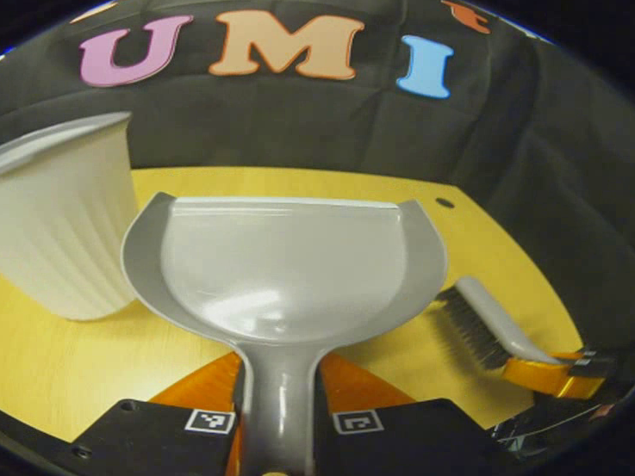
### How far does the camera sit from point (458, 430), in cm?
The camera is 5.0 cm from point (458, 430).

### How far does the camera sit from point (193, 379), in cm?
The camera is 8.9 cm from point (193, 379).

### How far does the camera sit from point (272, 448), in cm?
The camera is 6.9 cm from point (272, 448).

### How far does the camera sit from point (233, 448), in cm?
The camera is 5.1 cm from point (233, 448).

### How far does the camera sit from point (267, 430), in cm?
The camera is 7.6 cm from point (267, 430).

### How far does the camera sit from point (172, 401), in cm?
The camera is 7.0 cm from point (172, 401).

